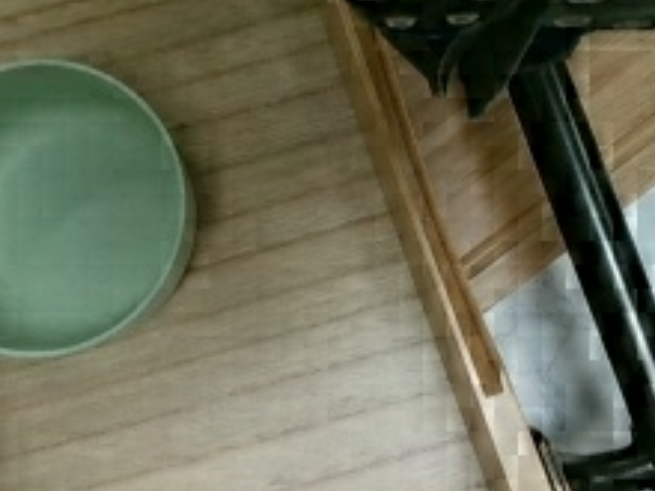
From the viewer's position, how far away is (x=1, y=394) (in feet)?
1.274

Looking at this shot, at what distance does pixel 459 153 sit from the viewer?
1.335ft

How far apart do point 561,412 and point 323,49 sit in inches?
7.49

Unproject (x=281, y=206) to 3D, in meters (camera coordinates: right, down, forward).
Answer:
(-0.020, -0.017, 0.392)

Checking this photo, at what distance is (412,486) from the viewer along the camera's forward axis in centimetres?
38.5

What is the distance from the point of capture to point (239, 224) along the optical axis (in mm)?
391

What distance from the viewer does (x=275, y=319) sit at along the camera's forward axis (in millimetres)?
390

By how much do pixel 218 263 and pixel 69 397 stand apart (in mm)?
86

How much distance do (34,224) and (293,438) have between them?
0.144m

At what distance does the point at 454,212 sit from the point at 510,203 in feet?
0.082

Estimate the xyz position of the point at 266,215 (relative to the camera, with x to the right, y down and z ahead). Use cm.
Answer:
(-2.6, -1.3, 39.2)

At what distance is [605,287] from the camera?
32.5 cm

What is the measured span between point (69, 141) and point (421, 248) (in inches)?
6.52

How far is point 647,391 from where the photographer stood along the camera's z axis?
321 mm

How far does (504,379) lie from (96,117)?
0.661 feet

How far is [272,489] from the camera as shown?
15.17 inches

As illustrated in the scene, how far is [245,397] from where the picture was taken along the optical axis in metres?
0.388

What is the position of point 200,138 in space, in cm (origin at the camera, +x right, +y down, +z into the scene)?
(-5.4, -4.6, 39.3)
